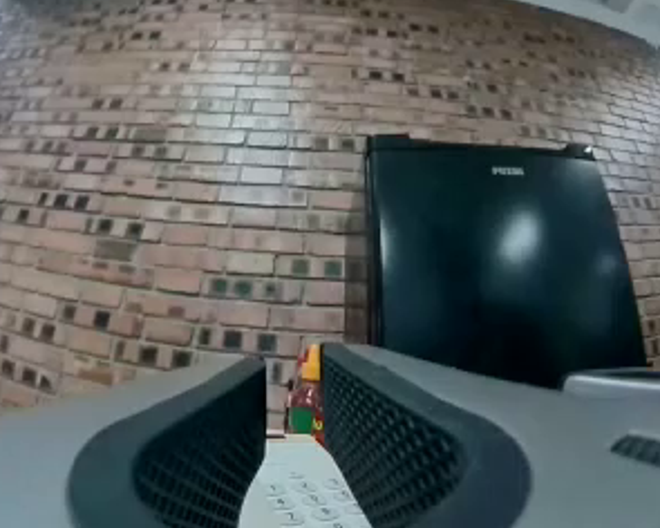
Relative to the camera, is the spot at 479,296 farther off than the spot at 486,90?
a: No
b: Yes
a

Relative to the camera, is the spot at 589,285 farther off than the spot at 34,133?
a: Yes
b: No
b

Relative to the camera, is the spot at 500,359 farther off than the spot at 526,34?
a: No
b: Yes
a

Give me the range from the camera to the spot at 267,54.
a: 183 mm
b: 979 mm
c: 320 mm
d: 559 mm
b

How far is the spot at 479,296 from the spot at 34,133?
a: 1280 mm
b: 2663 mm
a

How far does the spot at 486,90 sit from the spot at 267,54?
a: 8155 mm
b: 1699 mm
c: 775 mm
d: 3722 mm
c

